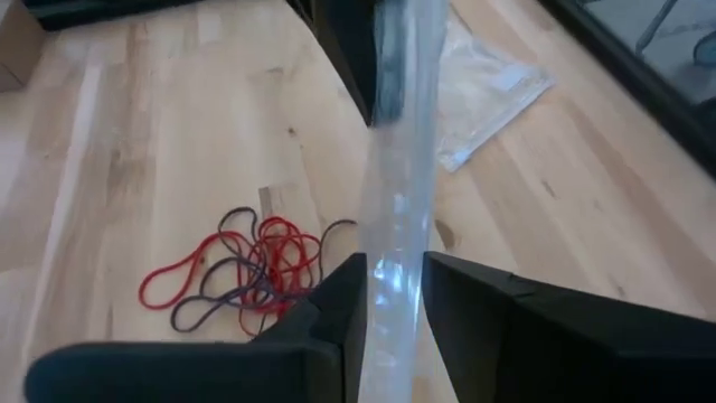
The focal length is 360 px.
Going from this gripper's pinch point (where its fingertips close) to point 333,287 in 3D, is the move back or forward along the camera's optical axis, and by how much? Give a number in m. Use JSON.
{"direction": "back", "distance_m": 0.028}

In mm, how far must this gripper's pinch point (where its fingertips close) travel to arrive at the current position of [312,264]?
169

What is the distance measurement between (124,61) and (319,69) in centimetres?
23.4

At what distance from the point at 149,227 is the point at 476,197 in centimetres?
26.9

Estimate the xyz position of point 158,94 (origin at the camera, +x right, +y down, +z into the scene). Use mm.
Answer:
(-216, -117, 384)

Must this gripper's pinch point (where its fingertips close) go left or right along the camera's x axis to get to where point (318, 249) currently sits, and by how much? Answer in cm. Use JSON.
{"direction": "left", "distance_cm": 4.2}

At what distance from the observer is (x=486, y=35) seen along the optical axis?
1.327 ft

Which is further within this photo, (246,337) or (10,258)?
(10,258)

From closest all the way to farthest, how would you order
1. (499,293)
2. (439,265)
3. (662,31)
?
(499,293), (439,265), (662,31)

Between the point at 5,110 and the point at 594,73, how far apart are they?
62.0 centimetres

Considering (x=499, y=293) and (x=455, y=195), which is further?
(x=455, y=195)

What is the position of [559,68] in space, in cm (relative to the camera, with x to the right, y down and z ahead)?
(20.5, -13.8, 36.8)

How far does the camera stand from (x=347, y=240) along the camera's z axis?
280 millimetres

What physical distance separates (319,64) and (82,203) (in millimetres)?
263

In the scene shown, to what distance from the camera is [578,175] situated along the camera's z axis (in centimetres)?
29.9

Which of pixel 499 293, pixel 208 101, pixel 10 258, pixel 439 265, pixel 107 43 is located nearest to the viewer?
pixel 499 293

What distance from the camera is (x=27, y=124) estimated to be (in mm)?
371

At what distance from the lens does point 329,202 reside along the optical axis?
300 mm

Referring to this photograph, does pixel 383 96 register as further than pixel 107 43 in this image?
No

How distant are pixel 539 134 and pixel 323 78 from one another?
0.219m

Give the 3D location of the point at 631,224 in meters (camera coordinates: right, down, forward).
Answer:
(0.207, 0.016, 0.273)

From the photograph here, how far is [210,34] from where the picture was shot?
0.437m

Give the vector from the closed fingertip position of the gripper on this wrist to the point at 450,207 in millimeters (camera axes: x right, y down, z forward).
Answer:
(62, -15, 181)

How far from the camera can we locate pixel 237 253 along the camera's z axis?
27.5 cm

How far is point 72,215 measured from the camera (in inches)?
12.11

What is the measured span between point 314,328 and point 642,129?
0.377 metres

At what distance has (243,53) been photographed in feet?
1.355
